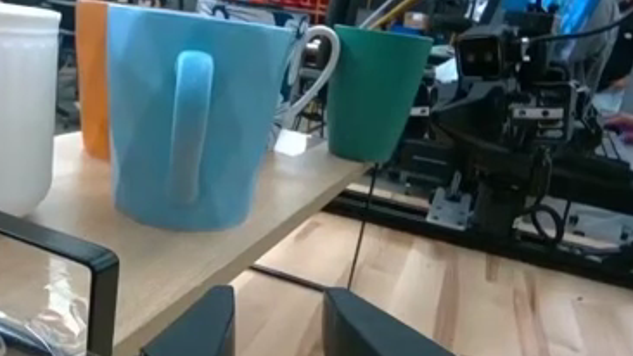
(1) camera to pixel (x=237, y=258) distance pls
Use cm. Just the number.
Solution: 25.4
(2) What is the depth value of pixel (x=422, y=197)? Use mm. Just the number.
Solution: 846
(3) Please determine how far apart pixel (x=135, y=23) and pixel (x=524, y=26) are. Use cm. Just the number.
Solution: 50.2
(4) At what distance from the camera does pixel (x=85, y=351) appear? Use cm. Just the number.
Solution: 15.2
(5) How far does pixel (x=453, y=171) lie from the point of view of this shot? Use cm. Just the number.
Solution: 80.1
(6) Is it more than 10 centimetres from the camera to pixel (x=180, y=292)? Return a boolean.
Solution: True
